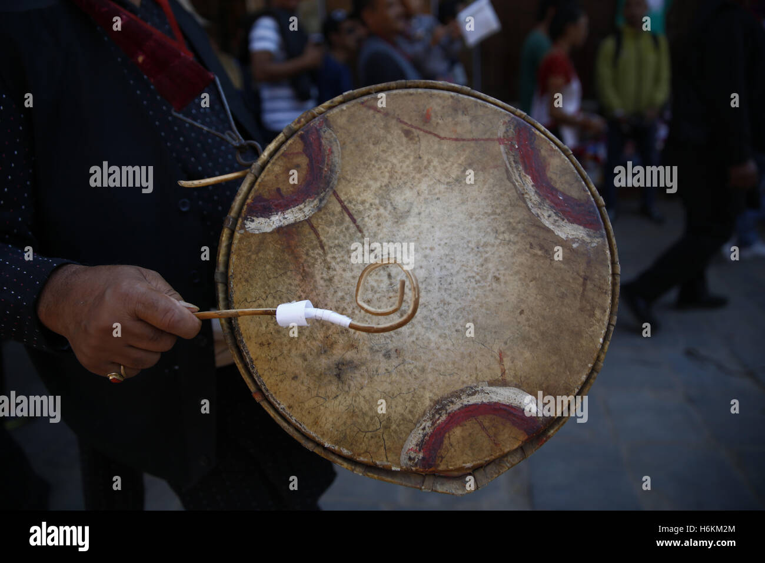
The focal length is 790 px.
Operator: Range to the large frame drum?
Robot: 0.720 metres
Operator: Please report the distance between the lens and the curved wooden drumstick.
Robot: 0.691 metres
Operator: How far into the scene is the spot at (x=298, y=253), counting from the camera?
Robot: 0.723 metres
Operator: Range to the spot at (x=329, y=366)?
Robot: 0.722 metres
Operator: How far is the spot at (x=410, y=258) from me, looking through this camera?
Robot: 0.717 metres
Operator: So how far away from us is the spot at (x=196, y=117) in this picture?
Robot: 0.824 metres
